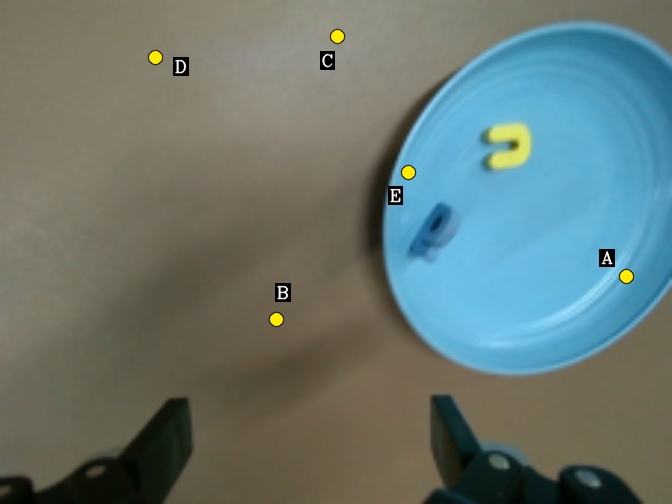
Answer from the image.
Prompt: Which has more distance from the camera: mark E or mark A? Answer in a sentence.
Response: For mark A versus mark E, the deeper object is mark A.

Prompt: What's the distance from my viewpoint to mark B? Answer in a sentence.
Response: The distance between the camera and mark B comes out to 24.4 cm.

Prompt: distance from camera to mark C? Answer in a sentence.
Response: The distance from the camera to mark C is 20.4 cm.

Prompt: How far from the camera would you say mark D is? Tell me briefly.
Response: Mark D appears at a camera distance of 19.5 cm.

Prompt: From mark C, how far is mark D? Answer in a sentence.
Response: Measured in 3D, the distance from mark C to mark D is 9.0 cm.

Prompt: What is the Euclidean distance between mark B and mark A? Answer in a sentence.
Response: Measured point to point, mark B and mark A are 22.4 cm apart.

